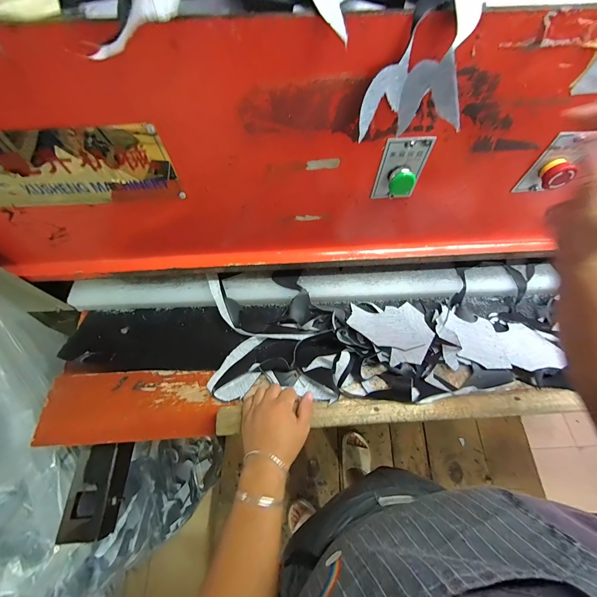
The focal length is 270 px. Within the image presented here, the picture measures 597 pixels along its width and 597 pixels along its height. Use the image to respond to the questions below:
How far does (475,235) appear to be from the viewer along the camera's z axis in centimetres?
67.2

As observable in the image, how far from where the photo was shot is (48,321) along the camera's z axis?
66.8cm

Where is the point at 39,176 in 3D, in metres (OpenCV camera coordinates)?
(-0.325, -0.153, 0.341)

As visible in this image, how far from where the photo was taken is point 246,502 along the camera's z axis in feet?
1.050

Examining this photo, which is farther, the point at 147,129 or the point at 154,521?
the point at 154,521

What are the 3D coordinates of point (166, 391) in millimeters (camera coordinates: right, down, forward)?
(-231, 162, 473)

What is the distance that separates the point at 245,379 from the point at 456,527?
1.112ft

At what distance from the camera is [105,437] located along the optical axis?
44.5 centimetres

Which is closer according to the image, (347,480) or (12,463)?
(12,463)

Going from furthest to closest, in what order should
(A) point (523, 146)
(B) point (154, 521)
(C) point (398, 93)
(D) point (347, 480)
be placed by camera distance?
(D) point (347, 480) → (B) point (154, 521) → (A) point (523, 146) → (C) point (398, 93)

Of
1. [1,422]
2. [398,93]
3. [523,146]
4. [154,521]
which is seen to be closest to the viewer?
[398,93]

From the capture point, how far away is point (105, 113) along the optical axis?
0.920 ft

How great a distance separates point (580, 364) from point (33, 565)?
0.920 metres

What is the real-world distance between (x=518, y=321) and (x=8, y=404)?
0.913 meters

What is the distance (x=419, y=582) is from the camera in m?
0.174

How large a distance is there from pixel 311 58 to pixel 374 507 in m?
0.577

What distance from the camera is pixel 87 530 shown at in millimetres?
408

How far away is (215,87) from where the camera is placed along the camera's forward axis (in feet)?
0.880

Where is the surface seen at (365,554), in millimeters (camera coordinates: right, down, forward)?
(53, 202, 214)

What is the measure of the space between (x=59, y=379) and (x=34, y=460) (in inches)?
5.63

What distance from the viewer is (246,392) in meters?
0.463

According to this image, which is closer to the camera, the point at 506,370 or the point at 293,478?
the point at 506,370
